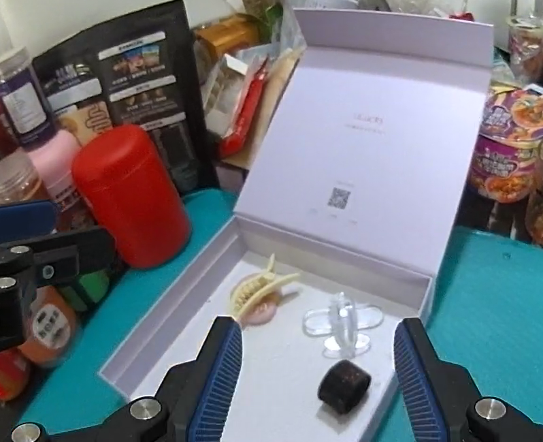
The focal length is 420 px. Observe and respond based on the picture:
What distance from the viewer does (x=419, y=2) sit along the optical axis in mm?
606

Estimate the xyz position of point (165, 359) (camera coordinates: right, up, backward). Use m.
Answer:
(-0.108, -0.137, -0.395)

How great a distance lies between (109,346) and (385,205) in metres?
0.326

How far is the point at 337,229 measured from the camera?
390 mm

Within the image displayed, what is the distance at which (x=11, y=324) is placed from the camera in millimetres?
98

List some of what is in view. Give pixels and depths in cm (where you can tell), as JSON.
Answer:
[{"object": "black ring", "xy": [343, 387]}, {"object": "noodle cup", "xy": [517, 148], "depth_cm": 40.1}, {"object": "pink disc", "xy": [262, 314], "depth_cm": 40.6}]

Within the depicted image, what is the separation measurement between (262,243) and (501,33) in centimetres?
61.6

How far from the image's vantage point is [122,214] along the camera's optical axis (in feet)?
1.455

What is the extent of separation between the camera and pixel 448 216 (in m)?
0.345

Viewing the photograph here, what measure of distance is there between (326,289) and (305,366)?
0.291 ft

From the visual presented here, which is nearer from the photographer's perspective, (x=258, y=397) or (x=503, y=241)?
(x=258, y=397)

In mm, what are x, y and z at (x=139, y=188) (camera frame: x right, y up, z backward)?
(-143, 35, -437)

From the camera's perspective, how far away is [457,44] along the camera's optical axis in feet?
1.185

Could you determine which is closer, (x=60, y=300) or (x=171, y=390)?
(x=171, y=390)

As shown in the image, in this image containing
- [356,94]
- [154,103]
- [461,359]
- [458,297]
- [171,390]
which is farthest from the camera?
[154,103]

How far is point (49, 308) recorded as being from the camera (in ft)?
1.296

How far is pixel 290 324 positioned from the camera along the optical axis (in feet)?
1.315

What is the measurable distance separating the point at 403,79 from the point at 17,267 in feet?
1.296
